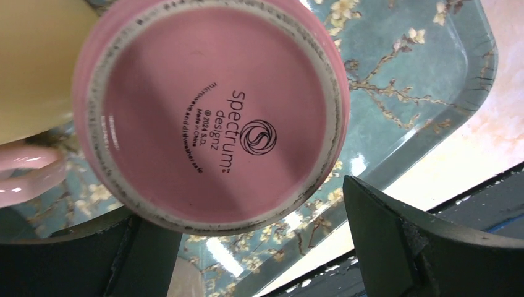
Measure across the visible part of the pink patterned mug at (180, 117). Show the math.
True span ≈ 8.2 cm
Edges: (75, 117), (348, 117)
Span in the image = 348 - 75 = 273 px
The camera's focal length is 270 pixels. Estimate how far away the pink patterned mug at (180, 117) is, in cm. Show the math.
Depth = focal length · true span / span in the image = 270 · 8.2 / 273 = 8.1 cm
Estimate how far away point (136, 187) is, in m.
0.081
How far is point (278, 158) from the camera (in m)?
0.087
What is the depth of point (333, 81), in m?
0.082
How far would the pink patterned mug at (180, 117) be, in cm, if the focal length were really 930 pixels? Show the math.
Depth = focal length · true span / span in the image = 930 · 8.2 / 273 = 27.9 cm
